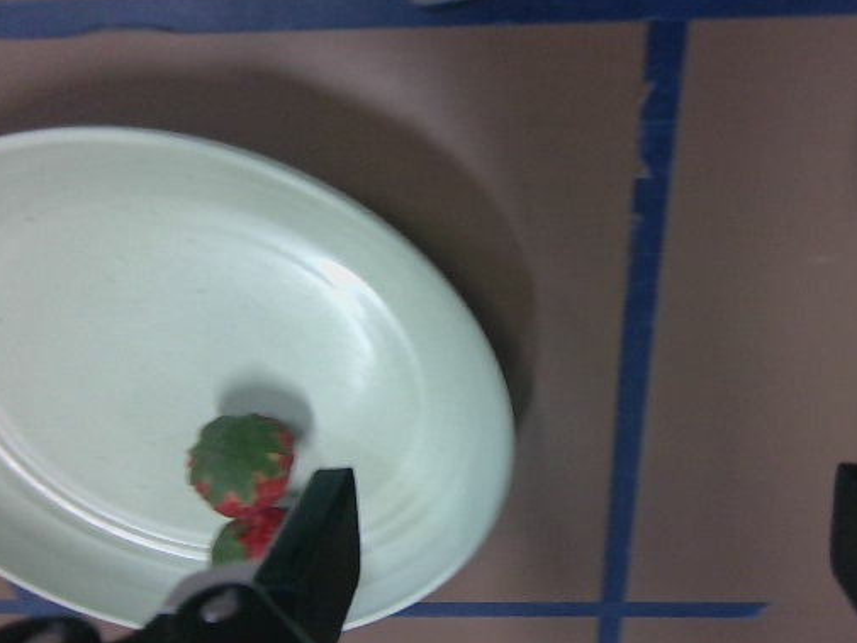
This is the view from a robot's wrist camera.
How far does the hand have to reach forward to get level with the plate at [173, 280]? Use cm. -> 7.4
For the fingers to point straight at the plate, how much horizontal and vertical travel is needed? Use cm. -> 11.7 to the left, 2.7 up
